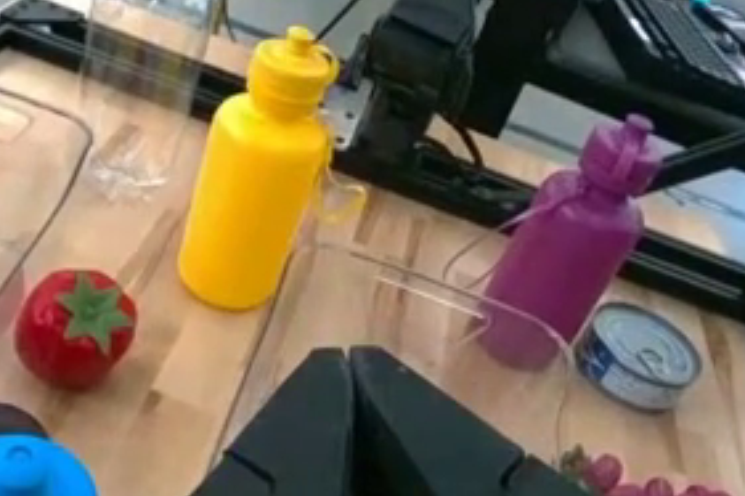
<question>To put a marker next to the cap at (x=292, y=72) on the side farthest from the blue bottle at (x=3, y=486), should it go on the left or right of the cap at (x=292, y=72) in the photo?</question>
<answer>Right</answer>
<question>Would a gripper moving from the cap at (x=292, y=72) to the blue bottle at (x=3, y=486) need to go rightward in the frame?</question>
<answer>No</answer>
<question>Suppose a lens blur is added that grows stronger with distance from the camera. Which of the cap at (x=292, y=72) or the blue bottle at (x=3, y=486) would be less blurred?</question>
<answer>The blue bottle</answer>
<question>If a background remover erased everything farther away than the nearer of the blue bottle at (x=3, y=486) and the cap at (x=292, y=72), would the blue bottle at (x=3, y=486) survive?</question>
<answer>Yes</answer>
